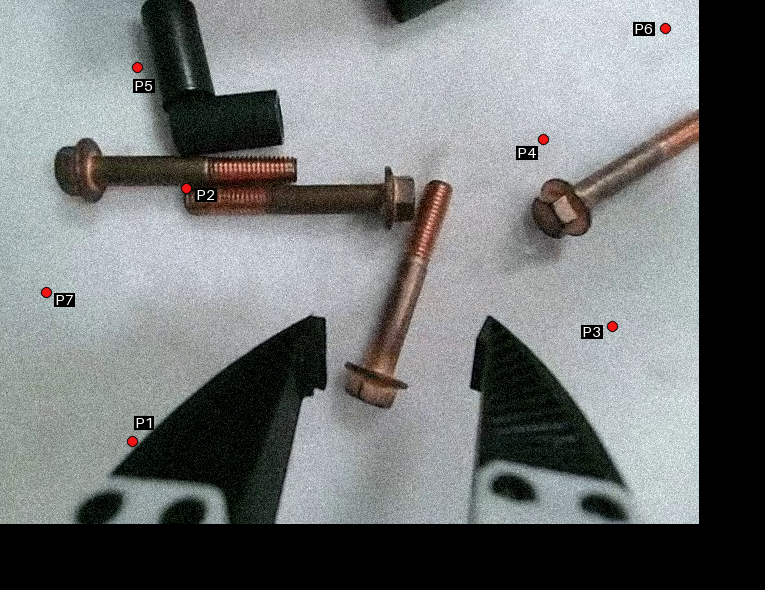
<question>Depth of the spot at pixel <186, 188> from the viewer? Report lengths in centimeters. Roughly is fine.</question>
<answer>17 cm</answer>
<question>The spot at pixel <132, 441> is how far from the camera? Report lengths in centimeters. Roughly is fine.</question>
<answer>16 cm</answer>
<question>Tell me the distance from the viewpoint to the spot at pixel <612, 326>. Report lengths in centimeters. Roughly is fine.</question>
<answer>17 cm</answer>
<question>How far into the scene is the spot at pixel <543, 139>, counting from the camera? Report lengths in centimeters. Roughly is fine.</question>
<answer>18 cm</answer>
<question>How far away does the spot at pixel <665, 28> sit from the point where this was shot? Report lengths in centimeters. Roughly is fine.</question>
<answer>18 cm</answer>
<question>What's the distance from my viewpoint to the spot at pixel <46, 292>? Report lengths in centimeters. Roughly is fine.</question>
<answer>17 cm</answer>
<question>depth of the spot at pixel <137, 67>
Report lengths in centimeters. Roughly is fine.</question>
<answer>18 cm</answer>
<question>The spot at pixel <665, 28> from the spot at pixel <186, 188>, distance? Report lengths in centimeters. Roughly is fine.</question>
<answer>18 cm</answer>
